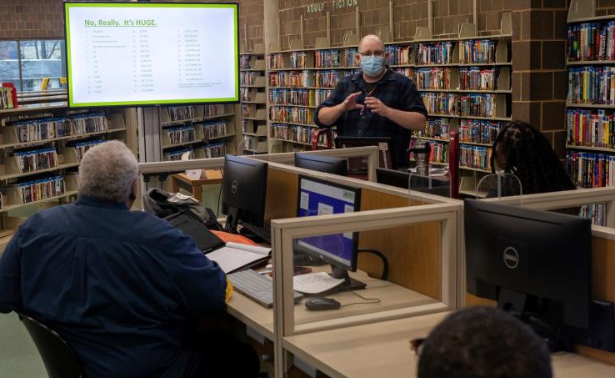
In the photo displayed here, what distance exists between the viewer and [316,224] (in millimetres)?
2421

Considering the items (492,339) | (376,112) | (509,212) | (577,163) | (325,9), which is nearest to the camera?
(492,339)

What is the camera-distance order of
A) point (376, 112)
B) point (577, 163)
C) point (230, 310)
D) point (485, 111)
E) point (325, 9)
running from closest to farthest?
point (230, 310) < point (376, 112) < point (577, 163) < point (485, 111) < point (325, 9)

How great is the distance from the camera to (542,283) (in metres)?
2.16

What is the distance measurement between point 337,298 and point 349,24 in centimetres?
764

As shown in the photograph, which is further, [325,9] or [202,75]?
[325,9]

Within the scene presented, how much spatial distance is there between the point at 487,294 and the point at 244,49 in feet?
36.3

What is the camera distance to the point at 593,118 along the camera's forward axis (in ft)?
19.3

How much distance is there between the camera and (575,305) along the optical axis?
2.10 meters

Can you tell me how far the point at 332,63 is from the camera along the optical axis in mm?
10139

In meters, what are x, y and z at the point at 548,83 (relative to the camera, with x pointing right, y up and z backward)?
(1.87, 0.82, -6.03)

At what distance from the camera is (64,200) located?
9.11m

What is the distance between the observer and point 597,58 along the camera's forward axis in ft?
18.9

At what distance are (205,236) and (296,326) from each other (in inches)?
47.7

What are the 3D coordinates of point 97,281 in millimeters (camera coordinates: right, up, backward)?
(-662, -293, -2502)

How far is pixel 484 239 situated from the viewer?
235 cm

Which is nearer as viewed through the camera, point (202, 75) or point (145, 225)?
point (145, 225)

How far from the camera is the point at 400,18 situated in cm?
895

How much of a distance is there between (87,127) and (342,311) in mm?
6880

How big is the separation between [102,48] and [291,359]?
14.4 ft

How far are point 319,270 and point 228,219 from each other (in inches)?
41.7

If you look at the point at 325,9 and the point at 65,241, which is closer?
the point at 65,241

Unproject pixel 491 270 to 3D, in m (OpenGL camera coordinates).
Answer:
(0.55, -0.24, -2.33)
